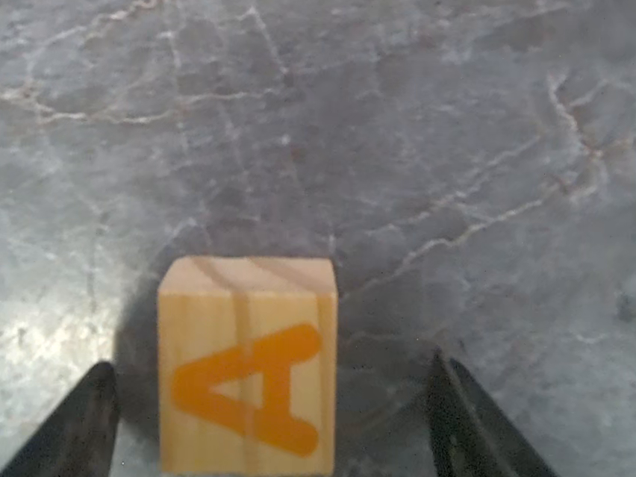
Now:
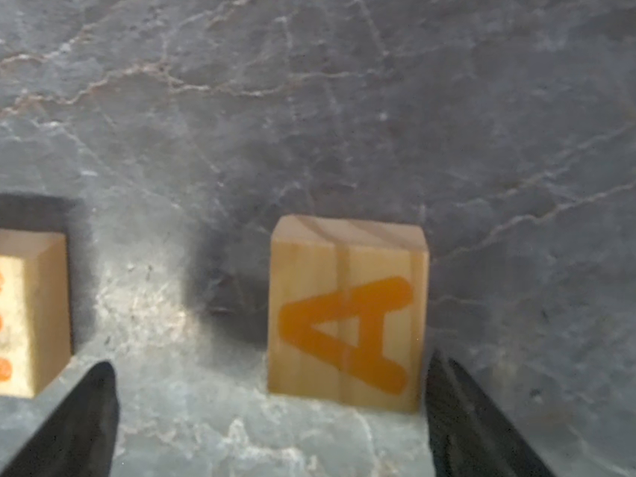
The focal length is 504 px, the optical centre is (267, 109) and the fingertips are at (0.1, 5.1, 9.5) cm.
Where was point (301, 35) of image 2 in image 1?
[190, 52]
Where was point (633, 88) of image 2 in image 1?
[538, 100]
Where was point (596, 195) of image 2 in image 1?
[507, 214]
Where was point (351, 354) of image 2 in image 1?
[255, 417]
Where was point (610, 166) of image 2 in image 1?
[519, 182]
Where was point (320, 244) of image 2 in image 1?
[214, 293]
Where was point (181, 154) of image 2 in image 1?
[54, 194]
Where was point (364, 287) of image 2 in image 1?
[266, 338]
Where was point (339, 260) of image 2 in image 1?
[237, 311]
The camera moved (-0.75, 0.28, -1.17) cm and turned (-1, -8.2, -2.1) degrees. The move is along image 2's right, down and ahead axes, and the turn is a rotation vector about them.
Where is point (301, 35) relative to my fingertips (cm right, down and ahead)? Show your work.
In image 1: (190, 52)
Lens distortion: small
Corrected for the turn = (190, 52) rotated by (1, 8.2, 2.1) degrees = (265, 42)
Disparity in x = 265 - 301 = -36 px
Pixels from centre = 265 - 267 = -2 px
Depth = (focal length * move right - pixels from centre * move ahead) / disparity = (504 * (-0.75) - (-2) * (-1.17)) / (-36) = (-378 - 2.34) / (-36) = -380.34 / (-36) = 10.6 cm
Right of the camera: about 0.7 cm
Down from the camera: about -1.4 cm
From the fingertips = (right, down, depth) - fingertips = (0.7, -1.4, 10.6) - (0.1, 5.1, 9.5) = (0.6, -6.5, 1.1) cm
Is that point where the fingertips would close? no
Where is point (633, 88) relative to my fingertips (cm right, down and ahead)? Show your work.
In image 1: (538, 100)
Lens distortion: small
Corrected for the turn = (538, 100) rotated by (1, 8.2, 2.1) degrees = (640, 102)
Disparity in y = 102 - 88 = 14 px
Pixels from centre = 102 - 109 = -7 px
Depth = (focal length * move down - pixels from centre * move ahead) / disparity = (504 * 0.28 - (-7) * (-1.17)) / 14 = (141.12 - 8.19) / 14 = 132.93 / 14 = 9.5 cm
Right of the camera = (x - centre x) * depth / focal length = (633 - 267) * 9.5 / 504 = 6.9 cm
Down from the camera = (y - centre y) * depth / focal length = (88 - 109) * 9.5 / 504 = -0.4 cm
From the fingertips = (right, down, depth) - fingertips = (6.9, -0.4, 9.5) - (0.1, 5.1, 9.5) = (6.8, -5.5, 0.0) cm
Is that point where the fingertips would close? no
